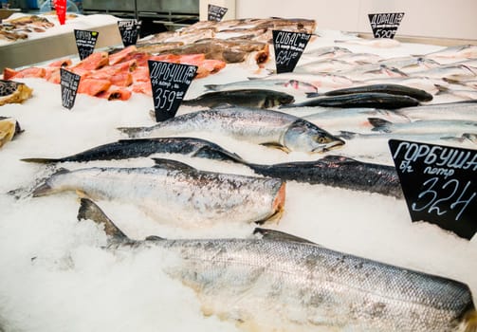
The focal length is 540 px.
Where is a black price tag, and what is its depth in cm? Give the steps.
Location: (169, 86)
Edges: (161, 120), (174, 64)
Apparent size = sqrt((174 - 161)^2 + (120 - 64)^2) = 57 px
Actual size ≈ 12.5 cm
Depth = focal length * actual size / apparent size = 540 * 12.5 / 57 = 118.4 cm
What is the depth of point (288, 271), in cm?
70.4
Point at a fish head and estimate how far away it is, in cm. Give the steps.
Location: (309, 138)
Edges: (284, 134), (343, 143)
Apparent size = sqrt((343 - 284)^2 + (143 - 134)^2) = 60 px
Actual size ≈ 11.0 cm
Depth = focal length * actual size / apparent size = 540 * 11.0 / 60 = 99.0 cm
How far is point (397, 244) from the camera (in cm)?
77.0
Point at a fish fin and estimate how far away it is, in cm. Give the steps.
Location: (279, 235)
Edges: (253, 230), (316, 244)
Apparent size = sqrt((316 - 253)^2 + (244 - 230)^2) = 65 px
Actual size ≈ 8.9 cm
Depth = focal length * actual size / apparent size = 540 * 8.9 / 65 = 73.9 cm
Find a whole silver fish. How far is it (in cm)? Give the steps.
Location: (177, 193)
Edges: (39, 186), (284, 203)
Apparent size = sqrt((284 - 39)^2 + (203 - 186)^2) = 246 px
Actual size ≈ 38.0 cm
Depth = focal length * actual size / apparent size = 540 * 38.0 / 246 = 83.4 cm
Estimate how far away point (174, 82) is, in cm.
116.3
